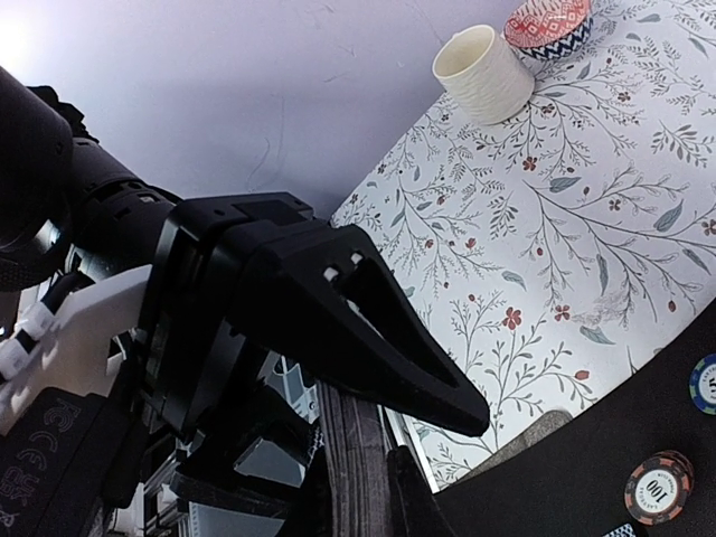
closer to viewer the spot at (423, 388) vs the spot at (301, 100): The spot at (423, 388).
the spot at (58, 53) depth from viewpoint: 38 centimeters.
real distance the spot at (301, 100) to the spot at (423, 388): 55 centimeters.
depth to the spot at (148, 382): 10 centimeters.
